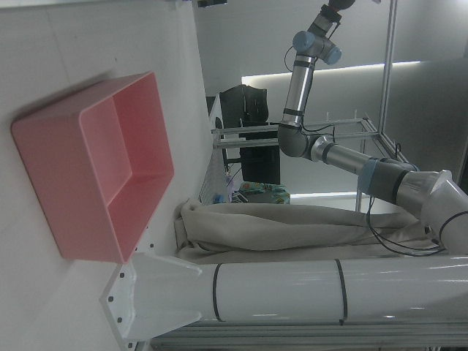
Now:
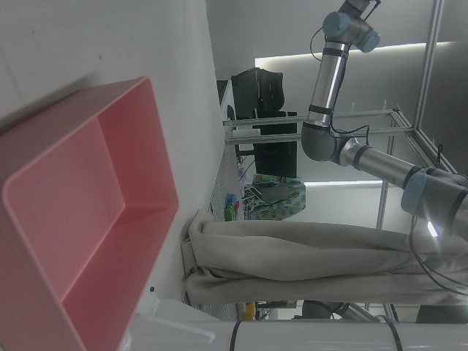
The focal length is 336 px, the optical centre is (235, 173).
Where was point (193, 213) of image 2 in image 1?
[184, 199]
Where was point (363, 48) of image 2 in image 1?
[327, 61]
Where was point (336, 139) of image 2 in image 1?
[306, 137]
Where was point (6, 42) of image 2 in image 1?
[61, 41]
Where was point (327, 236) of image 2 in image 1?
[298, 215]
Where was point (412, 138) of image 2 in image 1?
[377, 141]
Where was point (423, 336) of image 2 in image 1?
[359, 264]
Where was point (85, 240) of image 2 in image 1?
[105, 190]
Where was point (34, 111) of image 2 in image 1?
[76, 90]
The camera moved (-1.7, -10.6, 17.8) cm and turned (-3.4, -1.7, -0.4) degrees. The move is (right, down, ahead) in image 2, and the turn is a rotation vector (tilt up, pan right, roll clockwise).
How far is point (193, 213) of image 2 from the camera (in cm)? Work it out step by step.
Same point in image 1: (184, 199)
Lens distortion: small
Corrected for the turn = (184, 199) rotated by (3.4, 1.7, 0.4) degrees = (194, 179)
Parallax in y = 179 - 213 = -34 px
Pixels from centre = 179 - 173 = 6 px
Depth = (focal length * move down - pixels from centre * move ahead) / parallax = (336 * (-10.6) - 6 * 17.8) / (-34) = (-3561.6 - 106.8) / (-34) = -3668.4 / (-34) = 107.9 cm
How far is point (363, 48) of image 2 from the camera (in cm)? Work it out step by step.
Same point in image 1: (327, 61)
Lens distortion: small
Corrected for the turn = (327, 61) rotated by (3.4, 1.7, 0.4) degrees = (341, 38)
Parallax in x = 341 - 363 = -22 px
Pixels from centre = 341 - 235 = 106 px
Depth = (focal length * move right - pixels from centre * move ahead) / parallax = (336 * (-1.7) - 106 * 17.8) / (-22) = (-571.2 - 1886.8) / (-22) = -2458 / (-22) = 111.7 cm
